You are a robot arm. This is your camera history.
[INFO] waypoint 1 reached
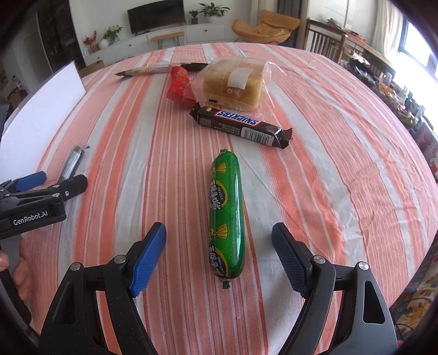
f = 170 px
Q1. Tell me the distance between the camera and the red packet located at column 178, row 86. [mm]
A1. Roughly 189 mm.

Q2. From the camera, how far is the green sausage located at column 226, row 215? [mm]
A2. Roughly 102 mm.

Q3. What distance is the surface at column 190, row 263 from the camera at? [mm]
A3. Roughly 106 mm.

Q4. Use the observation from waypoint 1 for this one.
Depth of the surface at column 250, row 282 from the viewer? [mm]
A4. Roughly 98 mm.

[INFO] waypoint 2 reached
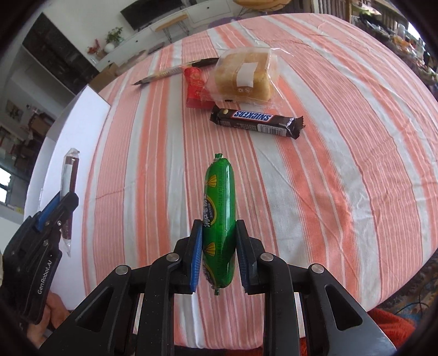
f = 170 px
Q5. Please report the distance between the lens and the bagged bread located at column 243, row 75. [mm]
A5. Roughly 162 mm.

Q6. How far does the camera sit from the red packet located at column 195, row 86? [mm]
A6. Roughly 216 mm.

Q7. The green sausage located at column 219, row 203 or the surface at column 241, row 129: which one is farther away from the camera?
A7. The surface at column 241, row 129.

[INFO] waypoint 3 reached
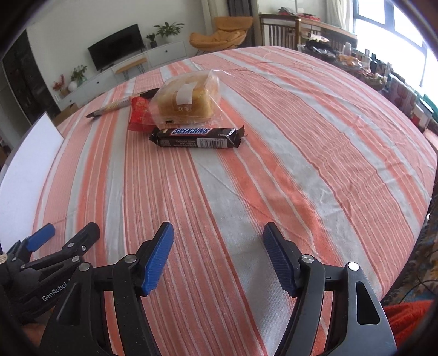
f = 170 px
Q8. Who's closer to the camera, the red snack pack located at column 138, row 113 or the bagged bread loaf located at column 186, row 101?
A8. The bagged bread loaf.

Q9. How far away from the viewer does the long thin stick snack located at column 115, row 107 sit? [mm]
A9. Roughly 293 mm.

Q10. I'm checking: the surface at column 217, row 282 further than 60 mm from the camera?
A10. Yes.

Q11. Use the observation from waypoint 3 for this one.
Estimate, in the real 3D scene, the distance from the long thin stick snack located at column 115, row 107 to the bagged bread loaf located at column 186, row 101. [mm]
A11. Roughly 230 mm.

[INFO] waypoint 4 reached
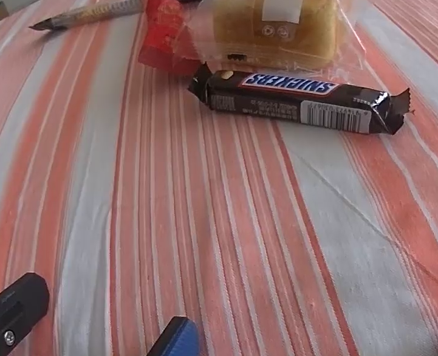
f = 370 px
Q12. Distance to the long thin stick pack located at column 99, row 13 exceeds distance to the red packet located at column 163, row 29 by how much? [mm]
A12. Roughly 108 mm.

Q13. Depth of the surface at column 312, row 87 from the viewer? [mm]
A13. Roughly 165 mm.

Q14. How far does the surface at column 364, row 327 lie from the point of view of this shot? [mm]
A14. Roughly 107 mm.

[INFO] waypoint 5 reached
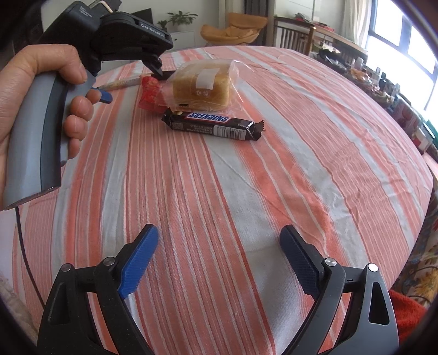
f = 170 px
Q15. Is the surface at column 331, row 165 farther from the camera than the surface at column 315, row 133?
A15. No.

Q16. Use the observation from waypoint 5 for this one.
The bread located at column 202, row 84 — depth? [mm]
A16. Roughly 162 mm.

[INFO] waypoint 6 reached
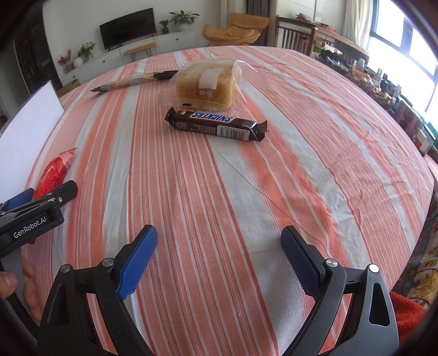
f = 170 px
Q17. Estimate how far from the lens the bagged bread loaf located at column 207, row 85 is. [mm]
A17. Roughly 162 mm.

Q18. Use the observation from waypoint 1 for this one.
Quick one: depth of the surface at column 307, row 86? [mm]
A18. Roughly 246 mm.

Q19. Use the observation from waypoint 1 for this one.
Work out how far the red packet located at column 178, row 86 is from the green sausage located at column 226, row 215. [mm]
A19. Roughly 176 mm.

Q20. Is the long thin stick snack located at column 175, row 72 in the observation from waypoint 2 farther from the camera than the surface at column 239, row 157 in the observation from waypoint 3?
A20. Yes.

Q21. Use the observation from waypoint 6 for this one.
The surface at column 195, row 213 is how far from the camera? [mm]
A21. Roughly 125 mm.

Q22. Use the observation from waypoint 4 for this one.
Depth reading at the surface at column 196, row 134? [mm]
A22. Roughly 188 mm.

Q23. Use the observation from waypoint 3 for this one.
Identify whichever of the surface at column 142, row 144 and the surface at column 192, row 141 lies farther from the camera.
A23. The surface at column 142, row 144.

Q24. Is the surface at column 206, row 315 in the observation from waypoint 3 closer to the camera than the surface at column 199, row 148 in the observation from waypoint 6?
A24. Yes.

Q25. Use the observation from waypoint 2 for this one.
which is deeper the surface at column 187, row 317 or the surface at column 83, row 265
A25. The surface at column 83, row 265.

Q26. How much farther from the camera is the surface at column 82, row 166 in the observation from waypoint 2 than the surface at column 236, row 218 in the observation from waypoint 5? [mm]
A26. 141 mm.

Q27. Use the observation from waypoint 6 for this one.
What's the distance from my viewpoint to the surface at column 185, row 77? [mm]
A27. Roughly 166 mm.

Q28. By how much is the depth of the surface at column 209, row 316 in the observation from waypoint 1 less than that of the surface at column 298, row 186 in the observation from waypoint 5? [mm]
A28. 50 mm.

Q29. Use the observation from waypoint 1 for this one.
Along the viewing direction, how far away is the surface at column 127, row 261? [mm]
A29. Roughly 69 mm.

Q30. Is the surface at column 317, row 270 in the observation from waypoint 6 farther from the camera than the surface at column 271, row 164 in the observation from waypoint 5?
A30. No.

